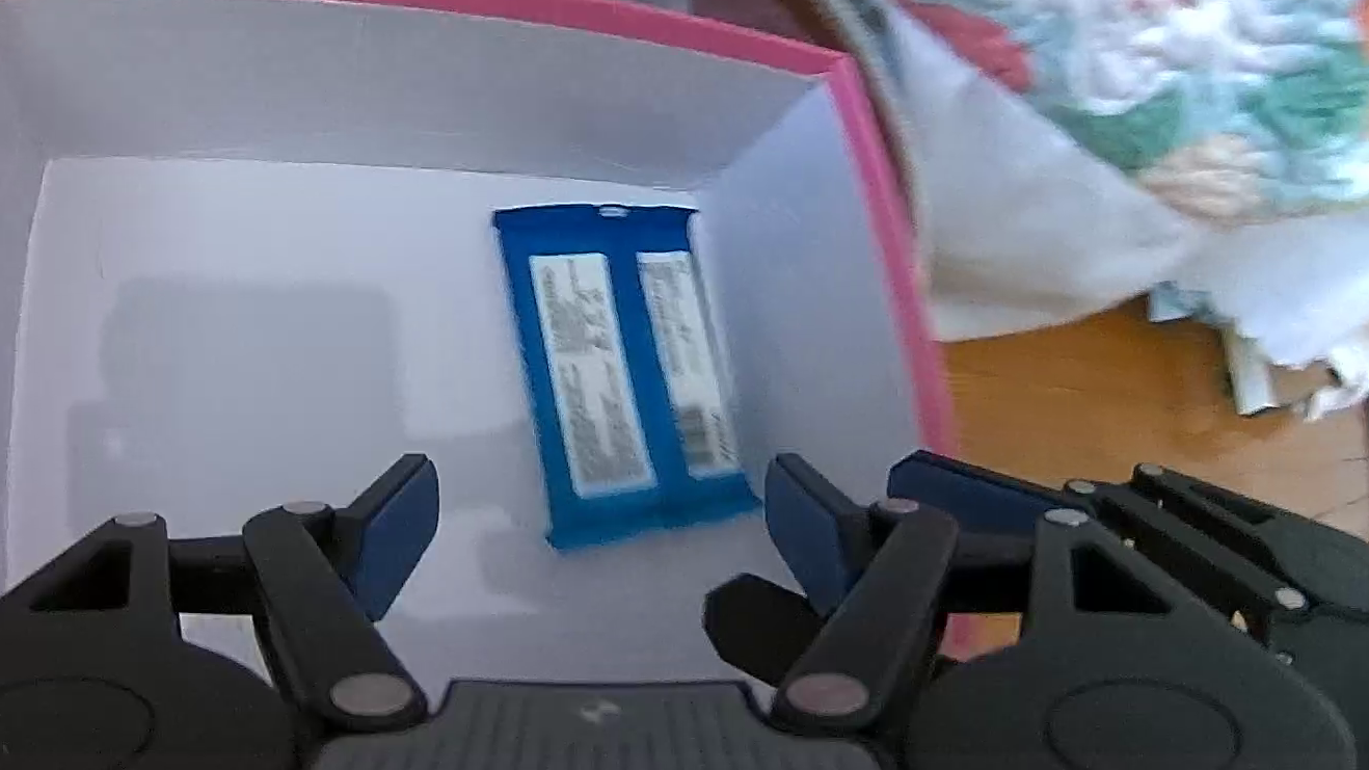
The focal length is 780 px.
the blue packet seen at [636, 433] → the pink-rimmed cardboard box seen at [180, 260] length (m)	0.173
max dimension of the blue packet seen at [636, 433] (m)	0.124
